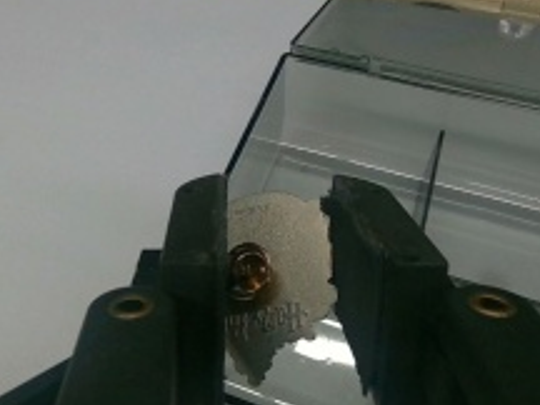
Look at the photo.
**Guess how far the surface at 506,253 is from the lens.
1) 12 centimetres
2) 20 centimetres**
2

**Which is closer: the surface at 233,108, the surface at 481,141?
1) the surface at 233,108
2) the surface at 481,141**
2

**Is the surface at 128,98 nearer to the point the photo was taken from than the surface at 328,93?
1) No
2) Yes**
1

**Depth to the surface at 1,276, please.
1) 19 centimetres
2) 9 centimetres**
1

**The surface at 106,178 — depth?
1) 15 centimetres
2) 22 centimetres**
2

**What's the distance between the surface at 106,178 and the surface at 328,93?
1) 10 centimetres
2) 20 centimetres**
1

